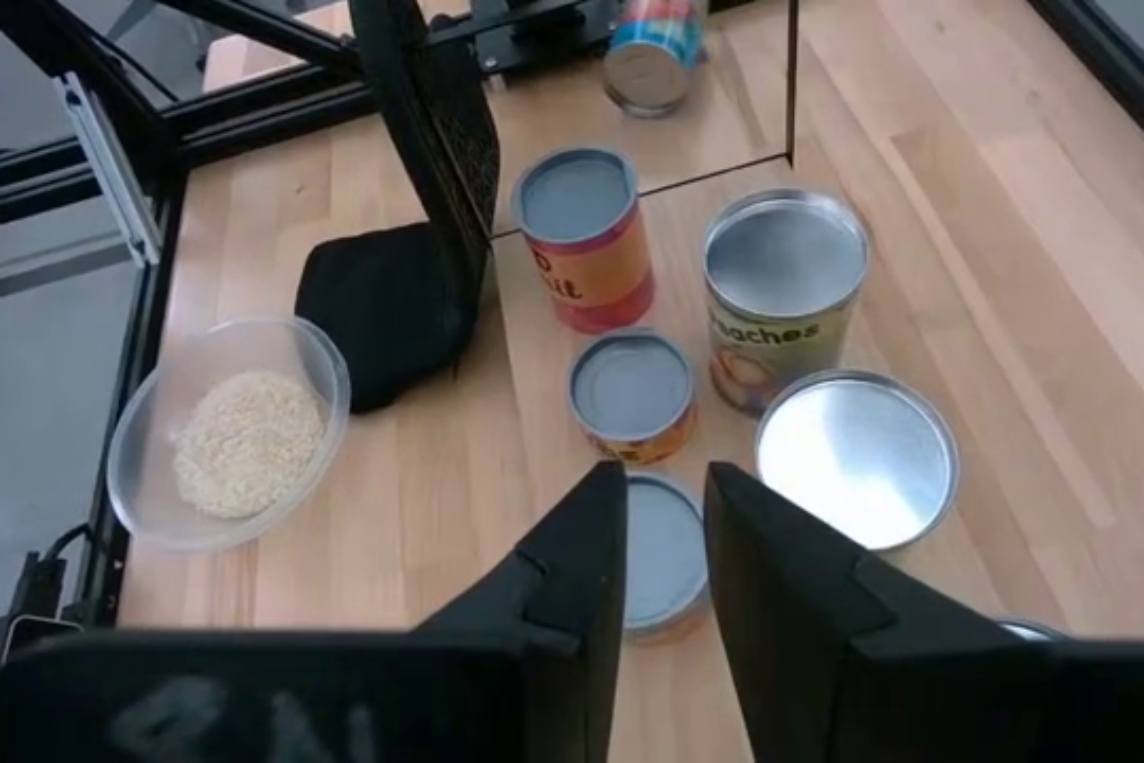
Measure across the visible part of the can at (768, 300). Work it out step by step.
Real span ≈ 5.9 cm
Opposite edges: (708, 304), (856, 295)
Apparent span = sqrt((856 - 708)^2 + (304 - 295)^2) = 148 px
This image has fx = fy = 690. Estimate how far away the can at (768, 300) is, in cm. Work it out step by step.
Depth = focal length * real span / apparent span = 690 * 5.9 / 148 = 27.5 cm
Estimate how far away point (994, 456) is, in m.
0.369
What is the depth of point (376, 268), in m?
0.493
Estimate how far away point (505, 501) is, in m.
0.411
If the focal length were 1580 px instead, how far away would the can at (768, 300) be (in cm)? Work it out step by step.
Depth = focal length * real span / apparent span = 1580 * 5.9 / 148 = 63.0 cm
